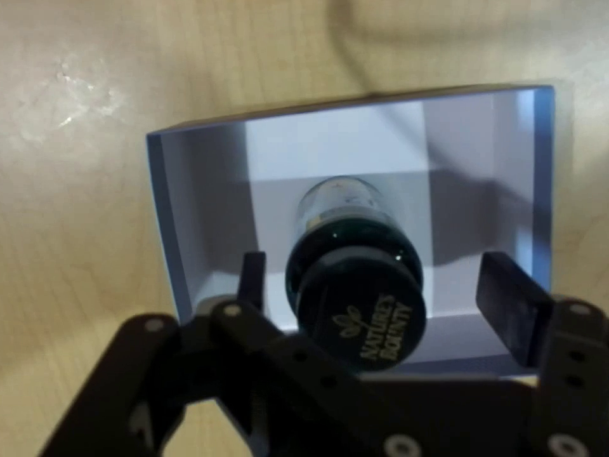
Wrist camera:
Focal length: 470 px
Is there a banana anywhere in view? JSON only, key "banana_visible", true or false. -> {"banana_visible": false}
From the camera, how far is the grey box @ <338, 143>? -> ~9.1 inches
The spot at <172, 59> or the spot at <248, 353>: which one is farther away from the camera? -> the spot at <172, 59>
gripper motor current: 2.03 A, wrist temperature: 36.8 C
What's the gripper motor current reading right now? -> The gripper motor current is 2.03 A.
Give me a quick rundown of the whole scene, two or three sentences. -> The wrist camera looks down at an open, pale box with bluish edges on a light wood-look surface. A bottle with a dark cap marked Nature's Bounty stands inside it. The black gripper fingers come in from the bottom of the frame, one on either side of the bottle.
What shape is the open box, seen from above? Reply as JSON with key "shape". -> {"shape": "rectangle"}
